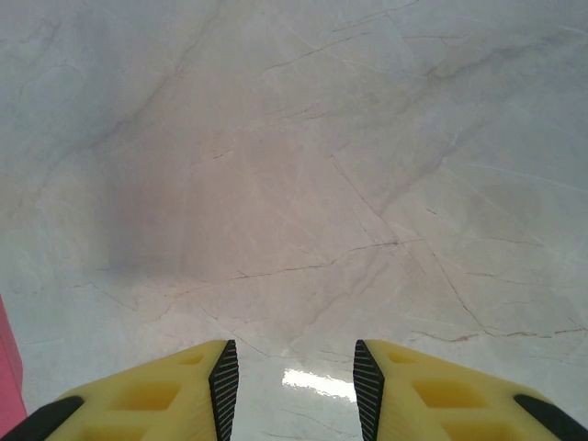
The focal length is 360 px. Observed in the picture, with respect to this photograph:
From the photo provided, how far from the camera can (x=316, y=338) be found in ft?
0.675

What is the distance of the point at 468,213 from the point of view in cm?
16.6

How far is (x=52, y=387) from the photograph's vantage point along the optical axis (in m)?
0.345

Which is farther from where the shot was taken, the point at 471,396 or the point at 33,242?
the point at 33,242

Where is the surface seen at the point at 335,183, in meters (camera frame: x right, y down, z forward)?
(0.025, -0.021, 0.198)

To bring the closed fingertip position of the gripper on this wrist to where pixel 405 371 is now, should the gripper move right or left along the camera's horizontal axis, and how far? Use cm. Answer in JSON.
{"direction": "right", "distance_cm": 2.1}

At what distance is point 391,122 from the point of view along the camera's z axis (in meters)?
0.182

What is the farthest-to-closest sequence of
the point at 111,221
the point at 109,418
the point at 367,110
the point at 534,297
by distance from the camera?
the point at 111,221 > the point at 367,110 > the point at 534,297 > the point at 109,418

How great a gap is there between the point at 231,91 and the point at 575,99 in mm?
178

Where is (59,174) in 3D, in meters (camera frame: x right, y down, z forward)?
(-0.213, -0.044, 0.331)

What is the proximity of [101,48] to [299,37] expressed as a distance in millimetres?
188

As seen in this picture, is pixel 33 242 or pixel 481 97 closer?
pixel 481 97

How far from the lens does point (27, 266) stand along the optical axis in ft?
1.192

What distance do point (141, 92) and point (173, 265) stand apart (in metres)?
0.134

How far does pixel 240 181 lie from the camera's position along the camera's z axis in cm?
22.9

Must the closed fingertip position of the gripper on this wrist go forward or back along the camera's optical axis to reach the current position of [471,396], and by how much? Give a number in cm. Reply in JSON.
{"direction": "back", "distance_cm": 3.0}

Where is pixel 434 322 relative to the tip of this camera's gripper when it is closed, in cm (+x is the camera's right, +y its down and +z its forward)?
(6.9, 1.4, 8.2)

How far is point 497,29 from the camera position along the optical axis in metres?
0.158

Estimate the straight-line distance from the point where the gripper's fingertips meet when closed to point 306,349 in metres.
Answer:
0.123

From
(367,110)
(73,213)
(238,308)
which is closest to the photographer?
(367,110)

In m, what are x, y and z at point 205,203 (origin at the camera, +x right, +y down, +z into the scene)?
(-0.057, -0.012, 0.244)

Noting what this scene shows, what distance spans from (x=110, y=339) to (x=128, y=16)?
10.21 inches

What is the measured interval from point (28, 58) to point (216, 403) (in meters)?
0.419

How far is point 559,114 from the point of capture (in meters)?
0.148

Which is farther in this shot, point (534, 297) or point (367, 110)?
point (367, 110)

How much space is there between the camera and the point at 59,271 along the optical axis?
33.5cm

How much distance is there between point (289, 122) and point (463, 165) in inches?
3.82
